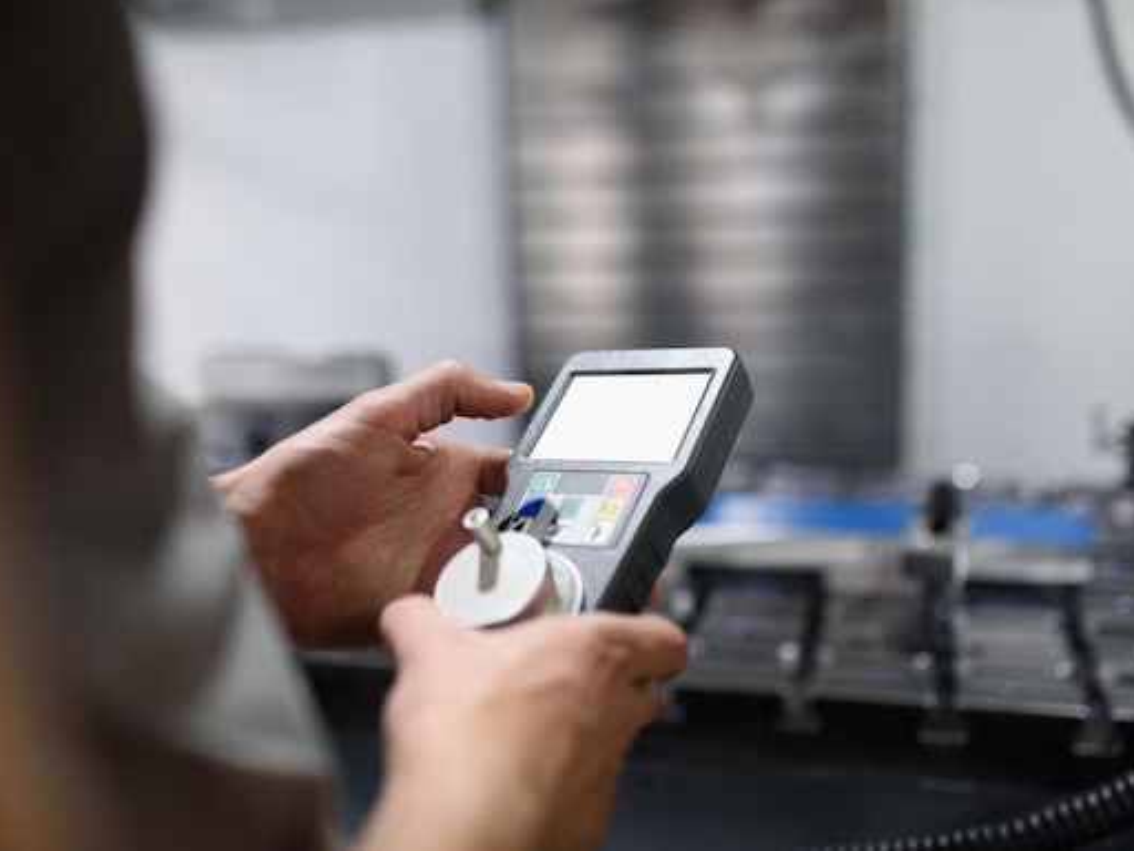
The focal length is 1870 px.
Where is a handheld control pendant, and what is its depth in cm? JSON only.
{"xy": [601, 486], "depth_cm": 85.7}
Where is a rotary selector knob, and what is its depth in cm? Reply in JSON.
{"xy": [506, 577], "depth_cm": 79.1}
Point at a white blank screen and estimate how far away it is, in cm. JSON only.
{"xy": [623, 417], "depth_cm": 89.7}
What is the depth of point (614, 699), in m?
0.756
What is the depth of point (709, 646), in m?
1.299
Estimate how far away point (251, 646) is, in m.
0.659
